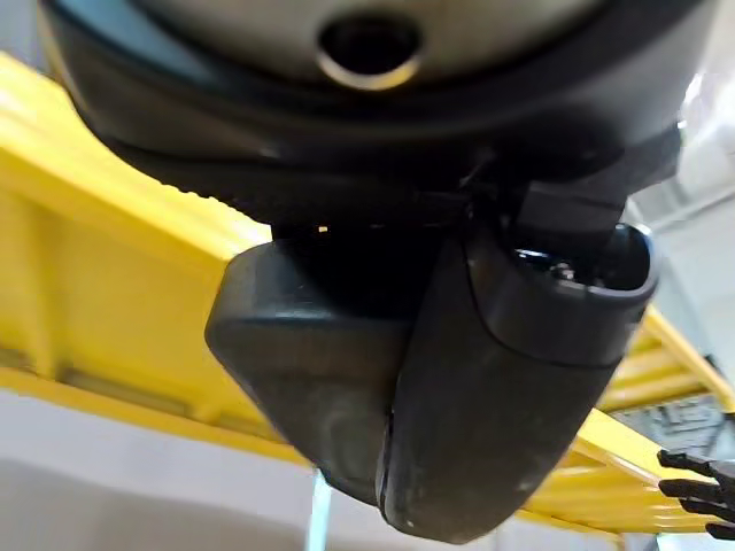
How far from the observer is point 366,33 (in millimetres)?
48

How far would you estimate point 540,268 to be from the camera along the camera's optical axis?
0.216 ft

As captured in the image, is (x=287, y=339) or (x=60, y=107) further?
(x=60, y=107)

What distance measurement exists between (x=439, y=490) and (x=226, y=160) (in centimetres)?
9.0

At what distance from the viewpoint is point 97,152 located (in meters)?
0.174

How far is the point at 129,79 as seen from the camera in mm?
47

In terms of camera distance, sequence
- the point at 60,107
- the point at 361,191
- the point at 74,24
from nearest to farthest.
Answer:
the point at 74,24, the point at 361,191, the point at 60,107

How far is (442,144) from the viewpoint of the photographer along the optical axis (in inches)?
2.23

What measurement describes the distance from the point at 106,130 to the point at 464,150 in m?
0.059

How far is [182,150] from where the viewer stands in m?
0.060

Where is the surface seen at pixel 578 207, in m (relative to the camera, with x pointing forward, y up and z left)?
(0.061, 0.015, -0.034)

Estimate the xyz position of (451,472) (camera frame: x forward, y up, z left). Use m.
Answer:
(0.086, -0.045, -0.017)

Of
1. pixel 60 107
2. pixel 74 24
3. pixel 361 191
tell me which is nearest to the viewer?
pixel 74 24

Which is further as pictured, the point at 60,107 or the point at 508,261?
the point at 60,107

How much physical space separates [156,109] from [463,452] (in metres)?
0.089

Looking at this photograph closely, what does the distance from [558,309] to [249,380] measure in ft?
0.238

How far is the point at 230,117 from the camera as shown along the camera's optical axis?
0.052m

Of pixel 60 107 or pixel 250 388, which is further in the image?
pixel 60 107

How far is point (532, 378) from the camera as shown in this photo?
0.070 metres

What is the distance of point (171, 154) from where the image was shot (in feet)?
0.201

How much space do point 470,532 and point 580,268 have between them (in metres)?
0.078

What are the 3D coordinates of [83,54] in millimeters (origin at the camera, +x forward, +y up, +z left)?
(45, 31, 40)
